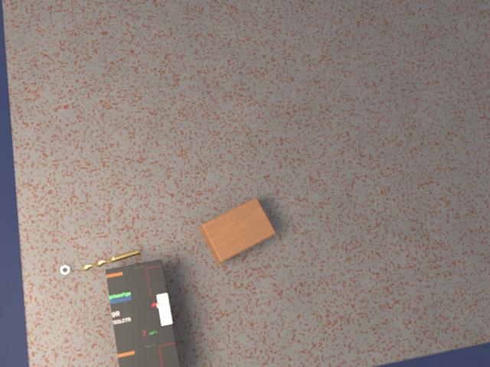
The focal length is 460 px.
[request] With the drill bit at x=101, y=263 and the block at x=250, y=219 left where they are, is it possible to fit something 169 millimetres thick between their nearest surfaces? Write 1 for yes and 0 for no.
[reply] 0
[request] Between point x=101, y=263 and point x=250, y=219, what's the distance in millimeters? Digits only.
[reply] 190
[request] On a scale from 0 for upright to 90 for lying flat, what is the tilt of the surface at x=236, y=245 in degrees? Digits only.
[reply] 90
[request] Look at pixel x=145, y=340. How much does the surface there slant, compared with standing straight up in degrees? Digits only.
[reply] 90
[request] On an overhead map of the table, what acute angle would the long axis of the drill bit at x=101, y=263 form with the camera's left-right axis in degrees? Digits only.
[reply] 20
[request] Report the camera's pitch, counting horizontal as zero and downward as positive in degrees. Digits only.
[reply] 70
